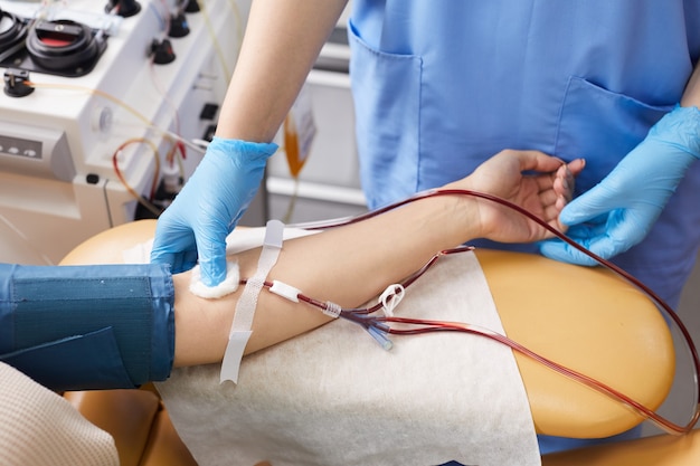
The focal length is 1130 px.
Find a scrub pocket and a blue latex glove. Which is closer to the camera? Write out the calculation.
Scrub pocket: at (386, 120), depth: about 113.5 cm
Blue latex glove: at (210, 208), depth: about 98.4 cm
Comparison: 98.4 < 113.5
Closer: blue latex glove
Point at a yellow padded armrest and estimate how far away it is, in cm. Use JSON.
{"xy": [582, 340], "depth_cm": 96.2}
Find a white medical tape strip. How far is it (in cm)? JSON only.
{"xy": [251, 302], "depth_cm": 95.2}
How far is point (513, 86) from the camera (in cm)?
105.8
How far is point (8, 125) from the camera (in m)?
1.127
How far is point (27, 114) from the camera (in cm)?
111.8
